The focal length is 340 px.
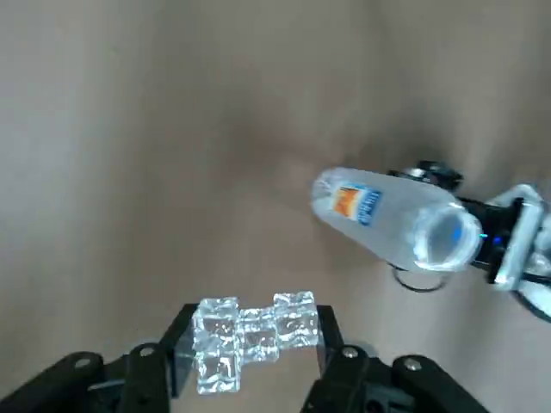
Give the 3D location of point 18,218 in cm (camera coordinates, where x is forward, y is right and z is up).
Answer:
(41.5, -32.4, -1.0)

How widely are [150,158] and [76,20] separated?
0.18 m

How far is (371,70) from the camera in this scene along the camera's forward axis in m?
0.49

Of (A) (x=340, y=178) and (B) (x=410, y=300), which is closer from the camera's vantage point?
(A) (x=340, y=178)

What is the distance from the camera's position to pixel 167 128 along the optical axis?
17.21 inches

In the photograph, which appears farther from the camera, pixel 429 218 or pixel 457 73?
pixel 457 73

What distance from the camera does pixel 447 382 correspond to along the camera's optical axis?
0.299 ft

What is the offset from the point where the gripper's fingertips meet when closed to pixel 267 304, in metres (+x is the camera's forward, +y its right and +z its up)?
(0.371, -0.007, -0.096)

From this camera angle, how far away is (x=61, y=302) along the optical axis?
44.7 cm

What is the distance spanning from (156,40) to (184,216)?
227 millimetres

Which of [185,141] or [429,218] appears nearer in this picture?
[429,218]

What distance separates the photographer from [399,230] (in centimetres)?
30.6

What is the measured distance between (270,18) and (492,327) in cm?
70.0

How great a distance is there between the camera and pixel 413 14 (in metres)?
0.49

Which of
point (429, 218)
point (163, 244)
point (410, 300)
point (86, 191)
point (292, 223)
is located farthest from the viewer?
point (410, 300)

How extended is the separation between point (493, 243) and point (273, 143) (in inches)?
12.56

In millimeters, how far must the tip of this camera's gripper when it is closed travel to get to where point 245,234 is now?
342

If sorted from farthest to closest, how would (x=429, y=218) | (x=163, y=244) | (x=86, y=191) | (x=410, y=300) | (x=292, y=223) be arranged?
(x=410, y=300) → (x=292, y=223) → (x=163, y=244) → (x=86, y=191) → (x=429, y=218)

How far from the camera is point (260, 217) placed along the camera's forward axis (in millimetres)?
495

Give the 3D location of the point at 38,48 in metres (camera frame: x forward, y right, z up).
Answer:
(0.384, -0.277, 0.189)

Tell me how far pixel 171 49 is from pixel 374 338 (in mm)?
560

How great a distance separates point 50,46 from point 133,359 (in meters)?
0.43

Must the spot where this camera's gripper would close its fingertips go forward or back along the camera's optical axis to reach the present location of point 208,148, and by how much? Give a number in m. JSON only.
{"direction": "forward", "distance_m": 0.300}

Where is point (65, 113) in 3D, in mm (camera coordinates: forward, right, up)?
(404, -259, 120)

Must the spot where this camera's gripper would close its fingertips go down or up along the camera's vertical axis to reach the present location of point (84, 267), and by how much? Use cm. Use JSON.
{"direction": "down", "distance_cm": 2.5}

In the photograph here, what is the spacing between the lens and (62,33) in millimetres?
387

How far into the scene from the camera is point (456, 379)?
67.5 centimetres
